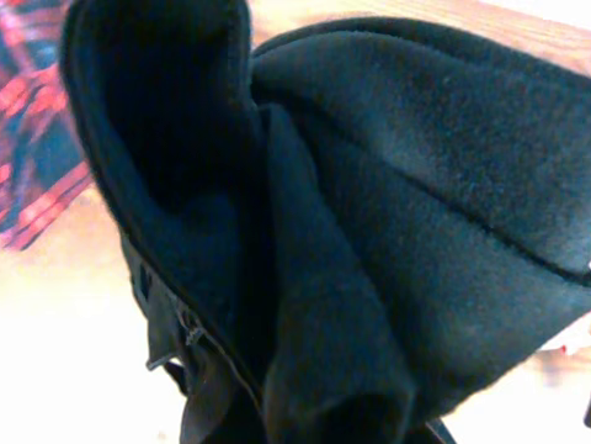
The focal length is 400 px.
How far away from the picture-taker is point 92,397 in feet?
1.342

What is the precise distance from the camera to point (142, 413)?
42.1cm

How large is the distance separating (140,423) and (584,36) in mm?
911

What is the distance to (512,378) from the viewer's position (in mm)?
569

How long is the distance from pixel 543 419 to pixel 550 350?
102mm

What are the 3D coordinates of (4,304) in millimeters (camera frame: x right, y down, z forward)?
(-282, 79, 394)

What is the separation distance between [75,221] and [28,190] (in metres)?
0.056

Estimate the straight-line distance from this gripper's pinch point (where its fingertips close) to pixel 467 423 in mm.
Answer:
557

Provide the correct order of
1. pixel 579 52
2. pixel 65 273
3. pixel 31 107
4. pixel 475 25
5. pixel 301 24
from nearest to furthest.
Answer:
pixel 31 107
pixel 65 273
pixel 301 24
pixel 475 25
pixel 579 52

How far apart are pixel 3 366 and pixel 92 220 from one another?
0.160 m

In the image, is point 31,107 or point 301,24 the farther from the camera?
point 301,24

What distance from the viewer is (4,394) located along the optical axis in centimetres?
38.7

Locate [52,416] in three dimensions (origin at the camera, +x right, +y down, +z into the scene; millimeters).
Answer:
(-239, 190, 397)

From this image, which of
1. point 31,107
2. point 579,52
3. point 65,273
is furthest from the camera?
point 579,52

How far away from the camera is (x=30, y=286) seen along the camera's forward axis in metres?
0.402

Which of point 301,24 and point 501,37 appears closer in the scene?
point 301,24

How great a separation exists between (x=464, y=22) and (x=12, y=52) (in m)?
0.591

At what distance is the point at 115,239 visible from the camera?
43.0 centimetres

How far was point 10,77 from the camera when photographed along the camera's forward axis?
1.249ft

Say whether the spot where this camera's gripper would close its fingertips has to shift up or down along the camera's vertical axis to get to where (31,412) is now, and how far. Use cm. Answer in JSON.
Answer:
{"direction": "down", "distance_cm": 15.0}

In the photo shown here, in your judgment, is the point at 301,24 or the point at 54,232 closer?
the point at 54,232

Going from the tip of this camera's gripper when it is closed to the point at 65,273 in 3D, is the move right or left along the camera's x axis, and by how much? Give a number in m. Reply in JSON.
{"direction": "left", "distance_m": 0.236}

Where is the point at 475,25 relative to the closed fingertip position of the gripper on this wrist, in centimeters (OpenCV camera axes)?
(28.0, -34.1, 51.7)

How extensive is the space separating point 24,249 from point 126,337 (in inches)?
5.22

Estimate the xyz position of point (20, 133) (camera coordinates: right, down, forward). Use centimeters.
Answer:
(-25.6, -8.2, 37.8)

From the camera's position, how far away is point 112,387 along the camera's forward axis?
1.362ft

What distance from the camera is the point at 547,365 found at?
0.591m
